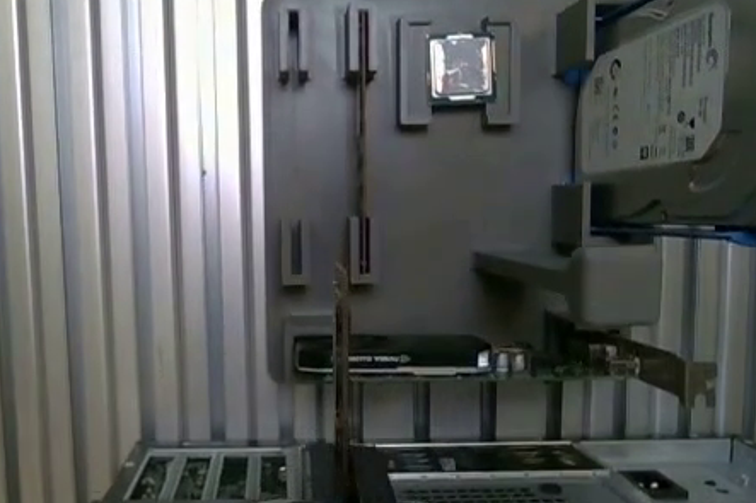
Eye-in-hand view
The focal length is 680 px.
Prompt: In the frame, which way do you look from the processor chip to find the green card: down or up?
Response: down

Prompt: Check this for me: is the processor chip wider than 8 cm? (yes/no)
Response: no

